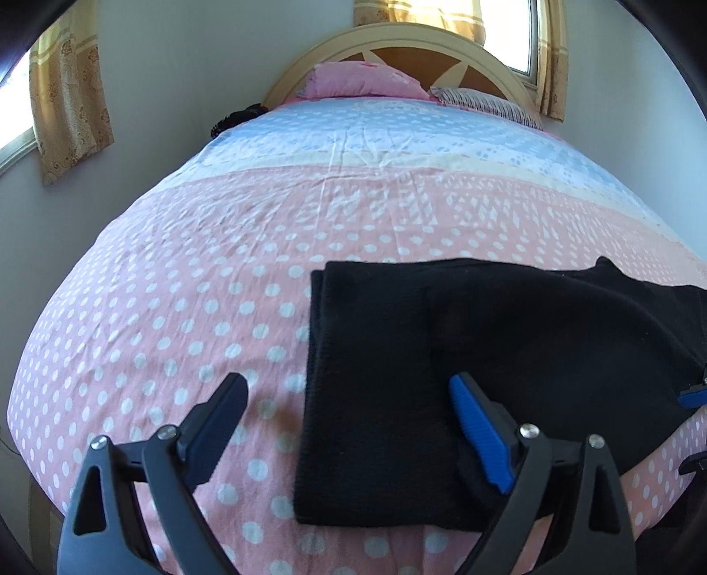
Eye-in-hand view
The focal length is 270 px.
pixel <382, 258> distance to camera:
7 in
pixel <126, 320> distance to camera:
6 in
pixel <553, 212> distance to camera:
10 in
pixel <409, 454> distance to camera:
3 in
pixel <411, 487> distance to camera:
3 in
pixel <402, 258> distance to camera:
7 in
